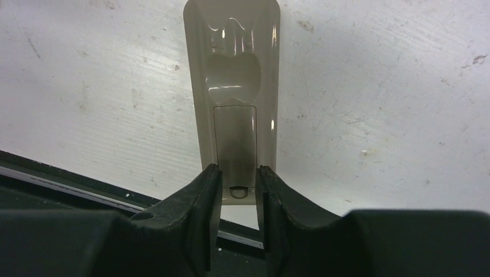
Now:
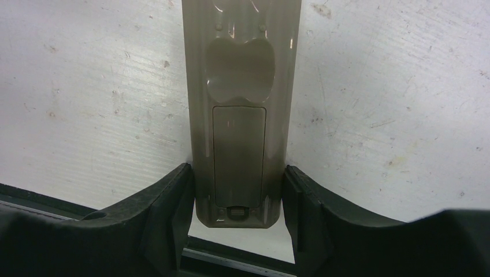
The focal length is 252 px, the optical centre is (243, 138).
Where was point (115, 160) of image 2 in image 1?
[133, 145]
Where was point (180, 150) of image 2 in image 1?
[187, 138]
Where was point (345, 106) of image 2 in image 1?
[326, 105]
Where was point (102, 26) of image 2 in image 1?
[125, 36]
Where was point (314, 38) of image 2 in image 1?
[300, 48]
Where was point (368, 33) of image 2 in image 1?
[346, 45]
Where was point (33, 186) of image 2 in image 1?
[65, 165]
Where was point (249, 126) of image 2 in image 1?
[243, 121]
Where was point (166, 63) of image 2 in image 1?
[177, 66]
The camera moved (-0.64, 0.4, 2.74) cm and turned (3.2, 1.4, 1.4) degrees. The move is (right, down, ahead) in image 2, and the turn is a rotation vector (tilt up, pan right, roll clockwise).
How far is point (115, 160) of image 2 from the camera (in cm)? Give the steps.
Match in image 1: (133, 145)
Lens distortion: small
Corrected for the turn = (133, 145) rotated by (-3.2, -1.4, -1.4) degrees = (126, 162)
Shift in x = 126 - 115 = 11 px
Pixels from centre = 126 - 243 = -117 px
Depth = (focal length × move right - pixels from centre × move ahead) / shift = (252 × (-0.64) - (-117) × 2.74) / 11 = (-161.28 - (-320.58)) / 11 = 159.3 / 11 = 14.5 cm
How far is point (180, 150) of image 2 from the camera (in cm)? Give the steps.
Match in image 1: (187, 138)
Lens distortion: small
Corrected for the turn = (187, 138) rotated by (-3.2, -1.4, -1.4) degrees = (181, 154)
Shift in y = 154 - 150 = 4 px, too small to triangulate
Estimated depth ≈ 14.6 cm
